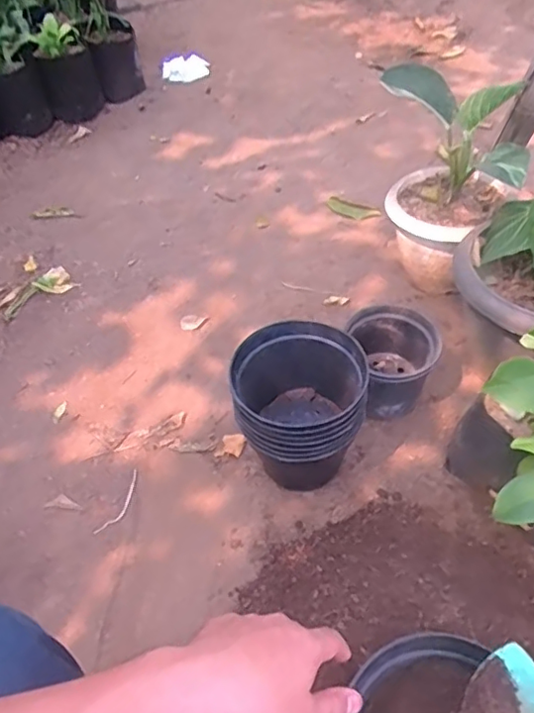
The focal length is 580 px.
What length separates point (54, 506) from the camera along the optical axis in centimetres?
83.4

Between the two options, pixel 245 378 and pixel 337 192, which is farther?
pixel 337 192

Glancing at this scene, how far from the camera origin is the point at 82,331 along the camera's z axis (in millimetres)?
1039

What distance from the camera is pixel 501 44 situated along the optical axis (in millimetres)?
1695

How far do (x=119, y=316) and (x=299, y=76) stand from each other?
0.970 meters

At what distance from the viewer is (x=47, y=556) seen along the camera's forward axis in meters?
0.787

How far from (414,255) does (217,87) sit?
88.2 centimetres

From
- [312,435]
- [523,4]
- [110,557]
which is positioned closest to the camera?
[312,435]

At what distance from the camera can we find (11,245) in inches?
47.36

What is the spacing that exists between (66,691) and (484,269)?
0.775 m

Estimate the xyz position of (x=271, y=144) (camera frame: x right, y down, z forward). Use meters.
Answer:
(0.012, -0.506, 1.386)

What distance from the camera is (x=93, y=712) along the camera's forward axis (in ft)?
0.910

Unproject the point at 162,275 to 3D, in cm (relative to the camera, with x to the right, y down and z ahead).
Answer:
(-20.2, -15.7, 113.6)

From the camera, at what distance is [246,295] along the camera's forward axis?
108.2cm

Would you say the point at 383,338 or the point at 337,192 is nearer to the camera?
the point at 383,338

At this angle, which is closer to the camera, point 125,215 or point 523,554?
point 523,554

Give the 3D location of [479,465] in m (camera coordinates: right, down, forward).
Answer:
(0.287, 0.148, 0.786)

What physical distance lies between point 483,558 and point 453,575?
0.293 feet

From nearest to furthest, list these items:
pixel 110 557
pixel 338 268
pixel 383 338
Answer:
pixel 110 557, pixel 383 338, pixel 338 268

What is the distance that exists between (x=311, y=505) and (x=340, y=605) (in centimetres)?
17.7

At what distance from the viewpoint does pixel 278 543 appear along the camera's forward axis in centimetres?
78.6

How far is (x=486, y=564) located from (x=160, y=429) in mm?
498

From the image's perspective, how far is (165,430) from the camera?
907 millimetres
